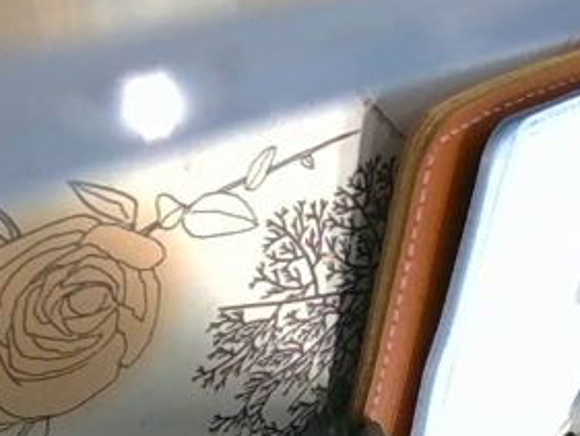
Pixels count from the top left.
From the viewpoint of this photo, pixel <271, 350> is 0.128 meters away.
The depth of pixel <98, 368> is 0.107 meters.
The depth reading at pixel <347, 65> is 0.113 meters.
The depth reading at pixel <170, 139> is 0.100 meters.
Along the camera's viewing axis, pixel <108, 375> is 0.108 meters out.
